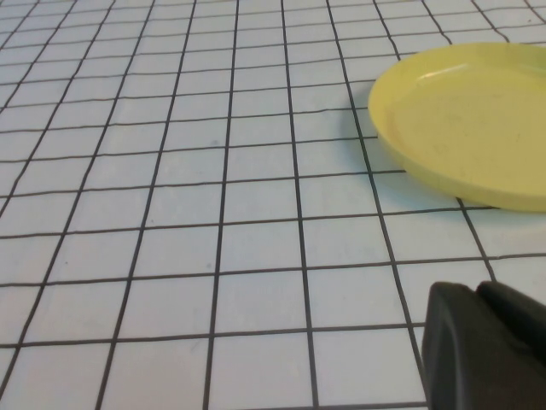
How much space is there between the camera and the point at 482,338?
8.6cm

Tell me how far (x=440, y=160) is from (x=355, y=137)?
63mm

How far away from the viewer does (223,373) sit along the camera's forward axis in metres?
0.24

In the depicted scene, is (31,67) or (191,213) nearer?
(191,213)

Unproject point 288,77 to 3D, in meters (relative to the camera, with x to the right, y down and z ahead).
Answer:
(0.016, -0.119, 0.444)

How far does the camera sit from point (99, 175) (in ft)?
1.18

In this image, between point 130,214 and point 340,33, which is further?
point 340,33

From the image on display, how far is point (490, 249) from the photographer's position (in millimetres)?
287

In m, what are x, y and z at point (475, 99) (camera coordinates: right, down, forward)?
(0.153, -0.087, 0.390)

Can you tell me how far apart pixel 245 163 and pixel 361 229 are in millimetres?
100

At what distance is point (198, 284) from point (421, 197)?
0.482ft

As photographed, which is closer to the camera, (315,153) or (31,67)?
(315,153)

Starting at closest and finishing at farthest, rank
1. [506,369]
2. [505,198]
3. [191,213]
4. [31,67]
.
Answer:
1. [506,369]
2. [505,198]
3. [191,213]
4. [31,67]

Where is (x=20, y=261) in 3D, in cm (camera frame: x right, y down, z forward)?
(-14.6, 2.6, 30.5)

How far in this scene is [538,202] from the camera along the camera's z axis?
0.28 metres

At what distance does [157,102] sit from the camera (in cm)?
42.9

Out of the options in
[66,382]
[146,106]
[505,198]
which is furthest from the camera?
[146,106]

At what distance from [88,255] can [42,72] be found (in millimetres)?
258

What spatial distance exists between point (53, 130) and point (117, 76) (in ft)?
0.29

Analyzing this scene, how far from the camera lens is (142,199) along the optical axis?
0.34 metres

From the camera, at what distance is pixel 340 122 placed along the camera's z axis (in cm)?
38.8

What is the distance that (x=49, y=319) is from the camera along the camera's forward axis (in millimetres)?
273

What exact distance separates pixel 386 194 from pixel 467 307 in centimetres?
23.2
